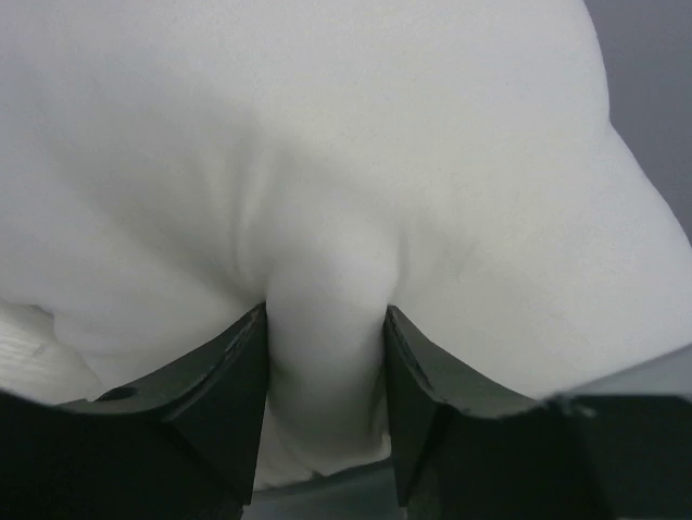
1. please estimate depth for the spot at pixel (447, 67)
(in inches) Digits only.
6.6
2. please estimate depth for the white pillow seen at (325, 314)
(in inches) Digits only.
5.5
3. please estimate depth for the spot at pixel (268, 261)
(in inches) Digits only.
5.9
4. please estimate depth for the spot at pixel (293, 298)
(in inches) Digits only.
5.6
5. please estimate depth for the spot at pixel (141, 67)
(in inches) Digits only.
5.7
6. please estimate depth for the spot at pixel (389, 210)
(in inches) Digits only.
6.2
